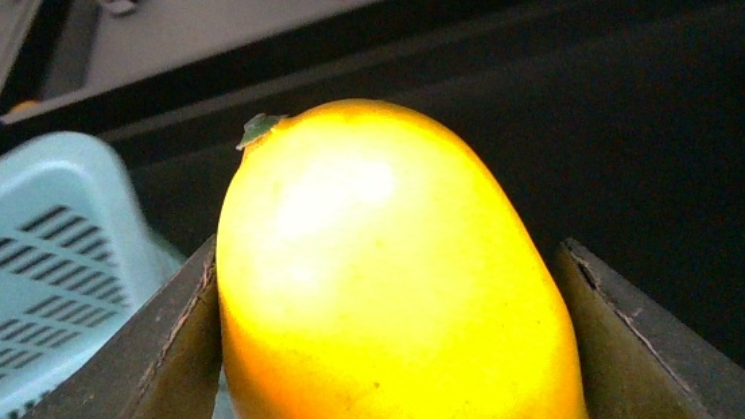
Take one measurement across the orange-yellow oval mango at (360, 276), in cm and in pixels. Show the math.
Real span ≈ 5.3 cm
Endpoints: (217, 276), (551, 276)
Span in the image = 551 - 217 = 334 px
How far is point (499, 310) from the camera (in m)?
0.08
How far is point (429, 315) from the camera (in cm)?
7.4
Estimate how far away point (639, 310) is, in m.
0.08
